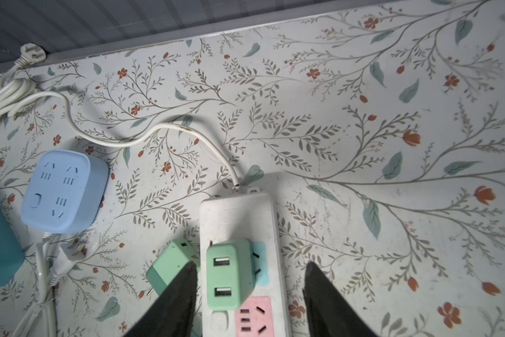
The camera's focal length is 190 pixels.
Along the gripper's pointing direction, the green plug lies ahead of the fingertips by 0.025 m.
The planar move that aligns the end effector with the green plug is 0.014 m left and 0.037 m down.
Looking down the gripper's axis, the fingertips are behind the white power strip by 0.087 m.
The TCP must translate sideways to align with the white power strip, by 0.010 m left.
